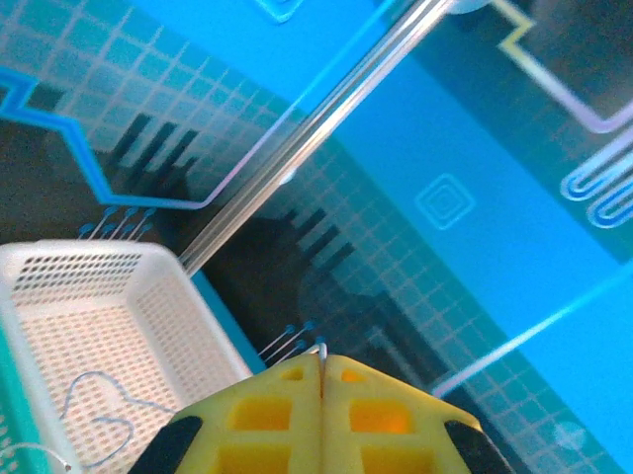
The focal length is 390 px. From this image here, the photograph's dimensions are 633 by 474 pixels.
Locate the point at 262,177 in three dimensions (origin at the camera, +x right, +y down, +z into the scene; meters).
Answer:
(-0.104, -0.115, 0.749)

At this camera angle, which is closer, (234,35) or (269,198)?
(234,35)

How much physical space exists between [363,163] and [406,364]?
36.9 centimetres

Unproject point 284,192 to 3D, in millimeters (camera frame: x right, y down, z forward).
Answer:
(-64, -88, 766)

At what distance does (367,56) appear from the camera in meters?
0.652

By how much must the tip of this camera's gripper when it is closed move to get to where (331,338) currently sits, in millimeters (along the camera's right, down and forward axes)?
(28, 161, 644)

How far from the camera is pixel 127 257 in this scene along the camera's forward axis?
0.577 metres

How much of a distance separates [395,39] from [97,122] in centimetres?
47.4

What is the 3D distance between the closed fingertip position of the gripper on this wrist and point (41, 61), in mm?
401

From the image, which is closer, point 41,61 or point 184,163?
point 41,61

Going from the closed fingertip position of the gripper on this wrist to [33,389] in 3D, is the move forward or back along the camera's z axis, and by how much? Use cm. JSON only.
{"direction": "forward", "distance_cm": 25.9}

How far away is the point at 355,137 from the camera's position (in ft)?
2.302

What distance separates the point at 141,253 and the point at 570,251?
2.137ft

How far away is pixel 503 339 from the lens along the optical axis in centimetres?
61.6

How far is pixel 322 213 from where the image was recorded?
2.412ft

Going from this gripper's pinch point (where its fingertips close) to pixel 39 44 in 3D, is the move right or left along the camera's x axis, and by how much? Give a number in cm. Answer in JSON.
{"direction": "left", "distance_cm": 24.2}

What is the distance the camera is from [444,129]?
639 mm

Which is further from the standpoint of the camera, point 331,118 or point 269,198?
point 269,198

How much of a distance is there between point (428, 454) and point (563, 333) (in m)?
0.648

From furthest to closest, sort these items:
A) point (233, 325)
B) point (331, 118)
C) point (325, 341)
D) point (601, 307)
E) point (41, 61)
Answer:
point (233, 325)
point (325, 341)
point (331, 118)
point (601, 307)
point (41, 61)

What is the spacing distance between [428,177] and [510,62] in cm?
21.2

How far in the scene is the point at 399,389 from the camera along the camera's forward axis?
73mm

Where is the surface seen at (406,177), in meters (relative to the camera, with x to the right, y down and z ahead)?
(0.156, -0.103, 0.669)

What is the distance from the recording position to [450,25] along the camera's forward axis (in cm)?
62.6

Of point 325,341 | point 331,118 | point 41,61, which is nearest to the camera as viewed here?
point 41,61

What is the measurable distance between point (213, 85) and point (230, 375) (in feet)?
1.338

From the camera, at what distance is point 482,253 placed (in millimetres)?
624
